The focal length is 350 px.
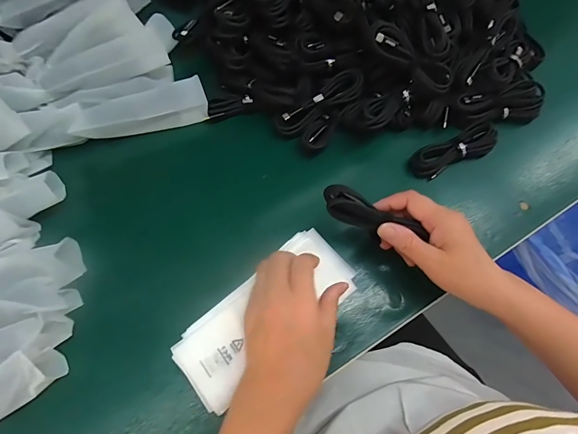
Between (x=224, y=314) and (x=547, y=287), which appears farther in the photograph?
(x=547, y=287)

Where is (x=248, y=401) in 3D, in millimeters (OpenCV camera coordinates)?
(-31, 145, 271)

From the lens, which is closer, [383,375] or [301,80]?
[383,375]

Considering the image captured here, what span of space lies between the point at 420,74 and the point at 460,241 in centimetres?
20.6

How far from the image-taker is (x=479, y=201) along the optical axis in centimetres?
40.2

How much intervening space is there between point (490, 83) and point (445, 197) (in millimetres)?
146

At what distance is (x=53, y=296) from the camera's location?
335mm

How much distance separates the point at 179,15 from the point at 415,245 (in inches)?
17.72

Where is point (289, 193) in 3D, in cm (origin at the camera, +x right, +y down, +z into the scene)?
(0.0, -3.2, 46.8)

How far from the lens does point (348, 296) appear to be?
1.177ft

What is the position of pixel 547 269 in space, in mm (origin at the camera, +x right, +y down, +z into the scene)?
(686, 139, 915)

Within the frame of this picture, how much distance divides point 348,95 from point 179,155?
22.5cm

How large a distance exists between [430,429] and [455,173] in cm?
28.4

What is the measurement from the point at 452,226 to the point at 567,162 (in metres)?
0.236

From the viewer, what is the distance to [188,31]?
441 mm

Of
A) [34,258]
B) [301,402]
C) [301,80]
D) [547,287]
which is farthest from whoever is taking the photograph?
[547,287]

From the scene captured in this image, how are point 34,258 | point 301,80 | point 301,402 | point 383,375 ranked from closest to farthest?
point 301,402 → point 34,258 → point 383,375 → point 301,80

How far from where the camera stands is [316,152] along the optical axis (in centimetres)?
41.6

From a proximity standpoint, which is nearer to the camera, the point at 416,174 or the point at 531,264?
the point at 416,174

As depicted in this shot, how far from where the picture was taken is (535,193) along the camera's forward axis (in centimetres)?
40.6

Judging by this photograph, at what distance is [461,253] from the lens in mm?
300

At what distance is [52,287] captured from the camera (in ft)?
1.103

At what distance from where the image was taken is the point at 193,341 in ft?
1.108
